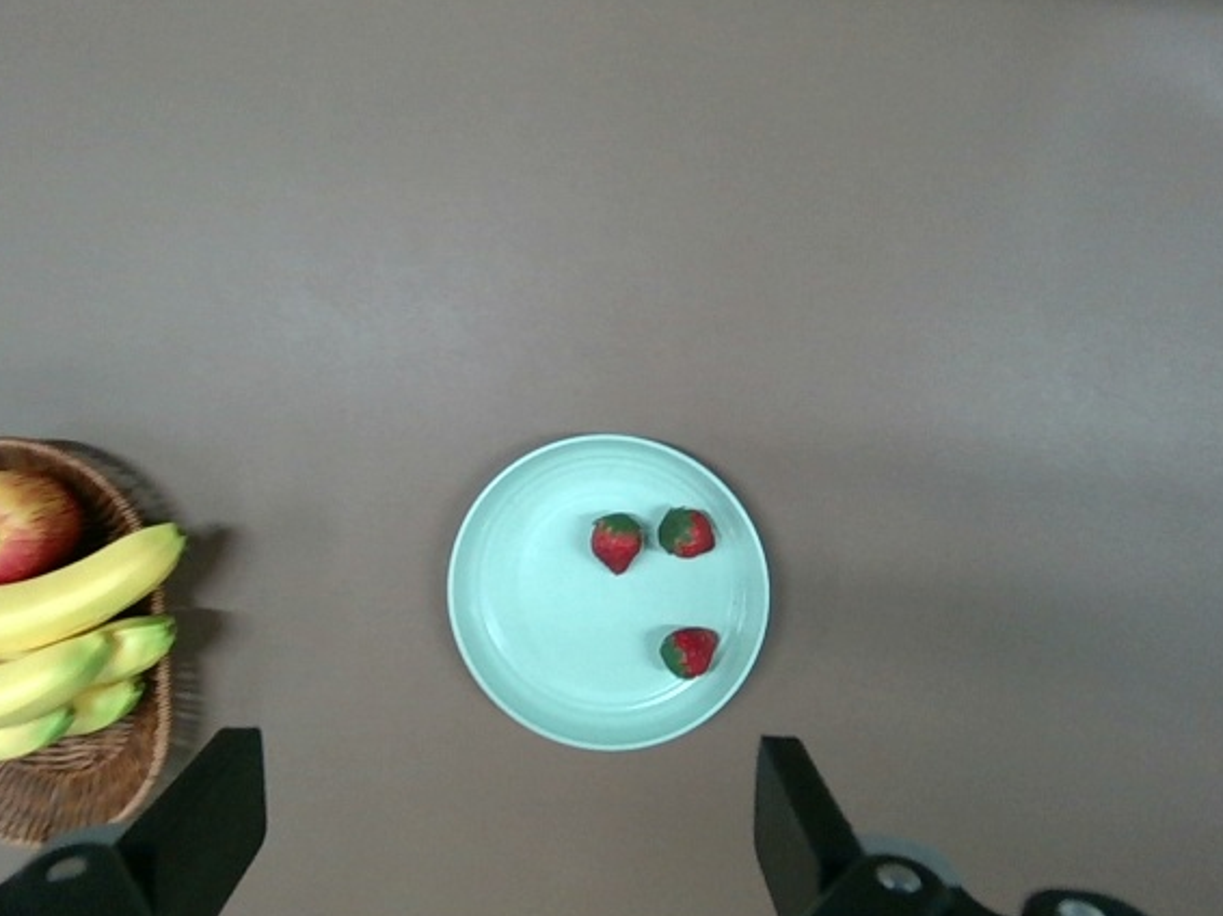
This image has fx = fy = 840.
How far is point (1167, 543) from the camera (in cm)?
50.6
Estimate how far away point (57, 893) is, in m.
0.099
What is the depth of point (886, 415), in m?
0.516
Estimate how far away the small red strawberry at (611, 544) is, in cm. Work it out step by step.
True span ≈ 3.3 cm
Edges: (598, 559), (634, 518)
Span in the image = √((634 − 598)² + (559 − 518)²) = 55 px
Depth = focal length × true span / span in the image = 840 × 3.3 / 55 = 50.4 cm
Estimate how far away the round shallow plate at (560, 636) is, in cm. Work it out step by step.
True span ≈ 19.7 cm
Edges: (450, 591), (768, 591)
Span in the image = 768 − 450 = 318 px
Depth = focal length × true span / span in the image = 840 × 19.7 / 318 = 52.0 cm
